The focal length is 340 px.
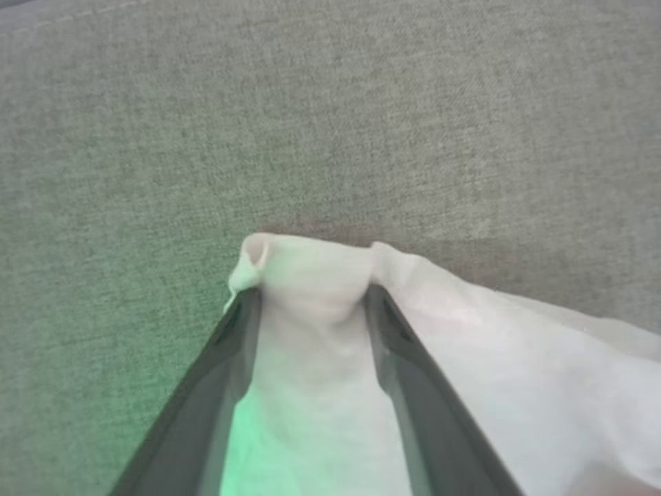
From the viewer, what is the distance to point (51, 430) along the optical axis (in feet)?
0.357

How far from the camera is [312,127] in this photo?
0.107 metres

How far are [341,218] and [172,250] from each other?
0.183ft

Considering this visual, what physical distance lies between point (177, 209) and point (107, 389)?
0.214 feet

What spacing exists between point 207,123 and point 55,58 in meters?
0.052

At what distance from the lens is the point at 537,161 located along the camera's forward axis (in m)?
0.114

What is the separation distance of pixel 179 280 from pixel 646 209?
16.3cm

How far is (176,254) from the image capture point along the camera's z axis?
0.350 feet

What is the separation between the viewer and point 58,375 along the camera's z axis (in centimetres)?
10.7

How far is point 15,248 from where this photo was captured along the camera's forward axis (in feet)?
0.332

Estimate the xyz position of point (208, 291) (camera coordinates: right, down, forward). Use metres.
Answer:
(-0.040, 0.014, 0.108)

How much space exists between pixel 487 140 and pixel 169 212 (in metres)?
0.107

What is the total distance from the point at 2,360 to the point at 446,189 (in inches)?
6.25

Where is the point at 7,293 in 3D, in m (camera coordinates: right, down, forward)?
(-0.105, 0.015, 0.102)

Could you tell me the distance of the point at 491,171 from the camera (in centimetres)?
11.3

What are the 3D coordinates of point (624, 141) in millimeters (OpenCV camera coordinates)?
(102, -37, 115)

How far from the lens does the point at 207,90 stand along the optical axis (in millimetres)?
102

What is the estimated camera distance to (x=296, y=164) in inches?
4.26
